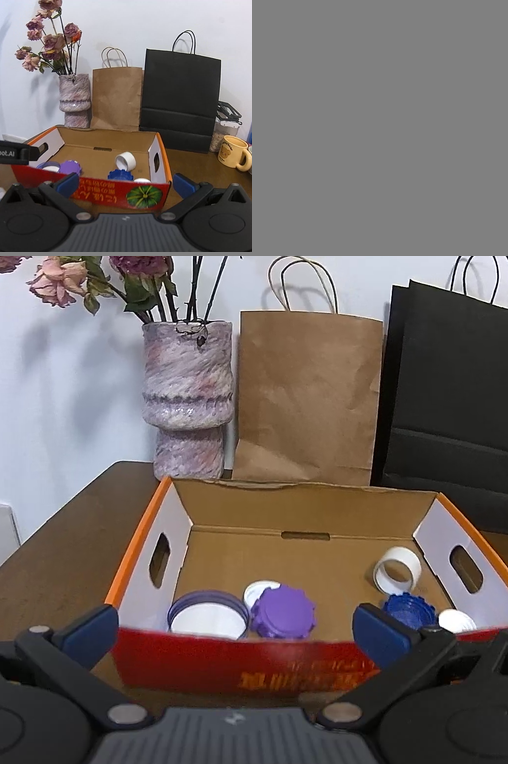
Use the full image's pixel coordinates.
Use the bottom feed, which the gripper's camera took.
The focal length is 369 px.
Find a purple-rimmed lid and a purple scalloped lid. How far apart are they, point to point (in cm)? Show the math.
Purple-rimmed lid: at (208, 620), depth ≈ 29.9 cm
Purple scalloped lid: at (286, 616), depth ≈ 27.9 cm
Gap in the image plane ≈ 6.4 cm
Depth gap = 29.9 - 27.9 = 2.0 cm
Distance = sqrt(gap in the image plane^2 + depth gap^2) = sqrt(6.4^2 + 2.0^2) = 6.7 cm
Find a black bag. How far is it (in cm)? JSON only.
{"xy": [466, 400], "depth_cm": 40.1}
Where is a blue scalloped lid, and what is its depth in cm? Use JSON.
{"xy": [409, 612], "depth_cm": 29.7}
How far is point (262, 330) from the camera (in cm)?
47.8
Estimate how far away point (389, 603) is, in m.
0.304
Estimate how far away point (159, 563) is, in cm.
32.4
